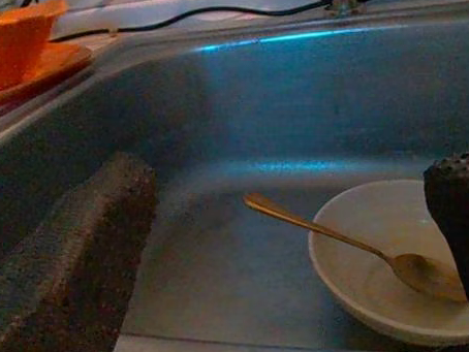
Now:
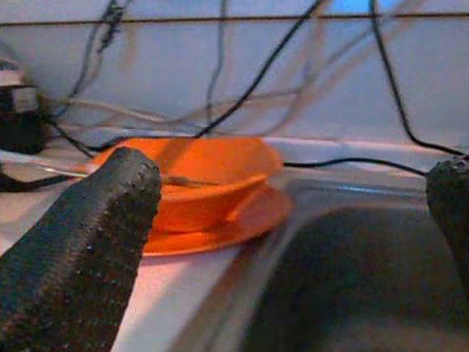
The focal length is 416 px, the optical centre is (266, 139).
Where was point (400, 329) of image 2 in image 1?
[249, 170]
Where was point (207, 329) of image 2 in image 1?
out of view
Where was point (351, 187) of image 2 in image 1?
[180, 39]
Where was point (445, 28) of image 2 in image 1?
out of view
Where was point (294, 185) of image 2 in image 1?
[124, 47]
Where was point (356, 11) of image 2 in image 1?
out of view
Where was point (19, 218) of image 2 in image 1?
out of view
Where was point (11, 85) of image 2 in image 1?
out of view
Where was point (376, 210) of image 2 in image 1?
[199, 55]
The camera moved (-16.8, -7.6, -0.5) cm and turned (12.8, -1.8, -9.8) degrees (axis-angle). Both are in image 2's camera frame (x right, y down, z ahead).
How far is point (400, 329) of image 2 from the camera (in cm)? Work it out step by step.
Same point in image 1: (249, 170)
Lens distortion: small
With the camera's turn undone = (249, 170) rotated by (-12.8, 1.8, 9.8) degrees = (248, 264)
Parallax in x = 248 − 400 = -152 px
Pixels from centre = 248 − 266 = -18 px
Depth = (focal length × move right − pixels from centre × move ahead) ÷ parallax = (416 × (-16.8) − (-18) × (-0.5)) ÷ (-152) = (-6988.8 − 9) ÷ (-152) = -6997.8 ÷ (-152) = 46.0 cm
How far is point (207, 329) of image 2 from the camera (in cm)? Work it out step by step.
Same point in image 1: out of view, so can't triangulate
Estimated depth ≈ 25.7 cm
